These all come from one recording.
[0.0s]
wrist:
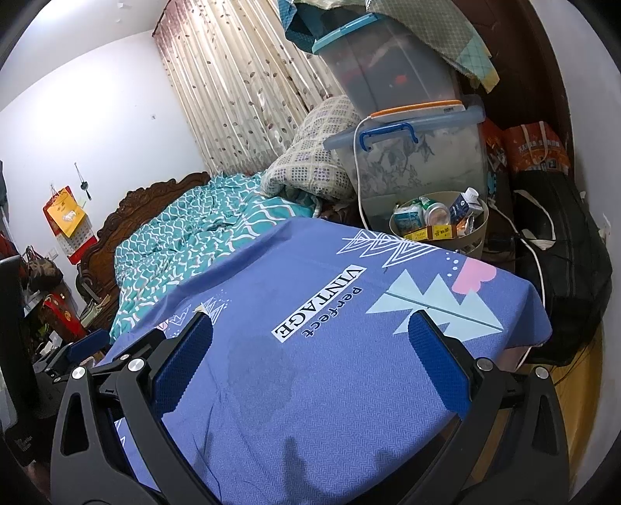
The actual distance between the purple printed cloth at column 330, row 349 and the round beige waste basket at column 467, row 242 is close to 0.298m.
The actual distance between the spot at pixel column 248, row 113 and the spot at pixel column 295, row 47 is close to 0.678m.
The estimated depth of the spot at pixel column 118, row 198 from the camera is 1.717m.
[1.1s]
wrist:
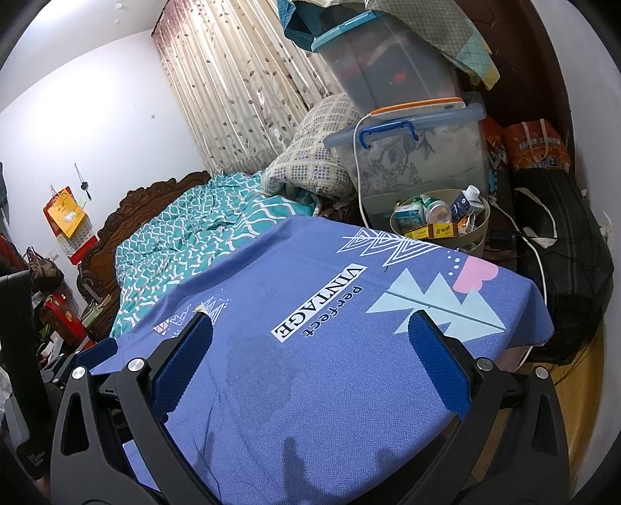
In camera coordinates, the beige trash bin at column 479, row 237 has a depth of 0.357m.
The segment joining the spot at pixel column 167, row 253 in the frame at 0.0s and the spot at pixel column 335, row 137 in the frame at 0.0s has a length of 1.222m.
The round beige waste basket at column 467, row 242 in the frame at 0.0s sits 0.355m from the camera.
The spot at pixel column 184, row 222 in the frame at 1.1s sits 1.737m from the camera.
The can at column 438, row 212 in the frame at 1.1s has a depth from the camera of 0.425m.
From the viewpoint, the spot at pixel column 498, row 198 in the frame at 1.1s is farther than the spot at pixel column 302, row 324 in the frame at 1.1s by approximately 0.360m.
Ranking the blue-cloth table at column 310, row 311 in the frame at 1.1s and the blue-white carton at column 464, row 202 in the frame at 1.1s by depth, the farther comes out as the blue-white carton.
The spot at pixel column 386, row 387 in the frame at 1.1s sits 0.191m from the camera.
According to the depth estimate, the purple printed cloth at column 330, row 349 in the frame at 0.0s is 0.264m from the camera.
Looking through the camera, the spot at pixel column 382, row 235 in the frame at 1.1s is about 0.414m away.
